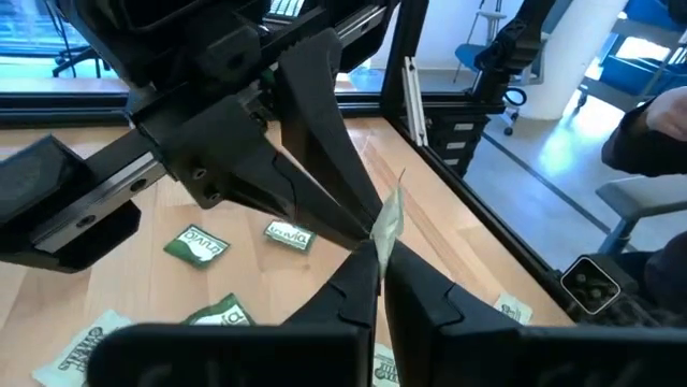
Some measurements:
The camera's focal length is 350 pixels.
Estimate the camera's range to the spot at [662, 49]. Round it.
Roughly 127 in.

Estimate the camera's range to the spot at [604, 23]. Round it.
Roughly 108 in.

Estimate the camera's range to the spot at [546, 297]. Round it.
Roughly 14 in.

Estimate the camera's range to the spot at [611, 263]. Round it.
Roughly 13 in.

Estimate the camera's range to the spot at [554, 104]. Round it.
Roughly 122 in.

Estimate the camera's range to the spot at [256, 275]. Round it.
Roughly 13 in.

